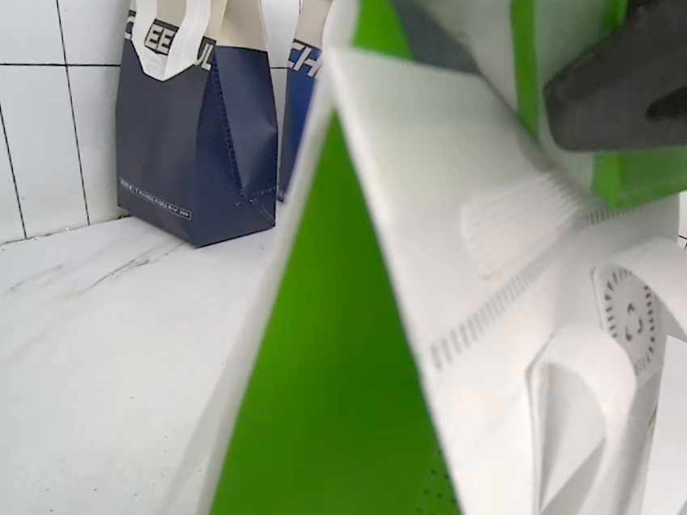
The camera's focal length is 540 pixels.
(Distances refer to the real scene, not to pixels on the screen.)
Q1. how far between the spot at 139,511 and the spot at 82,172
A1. 423 mm

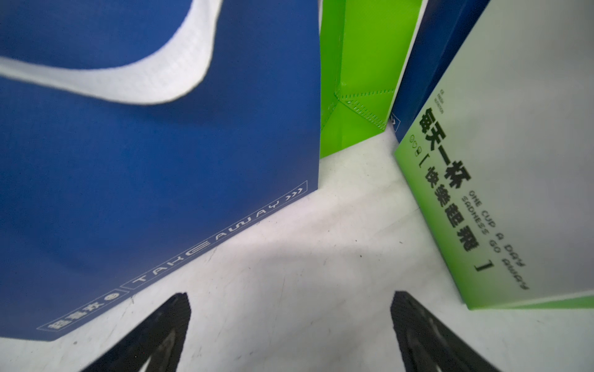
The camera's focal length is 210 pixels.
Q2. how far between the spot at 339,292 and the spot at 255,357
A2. 63 mm

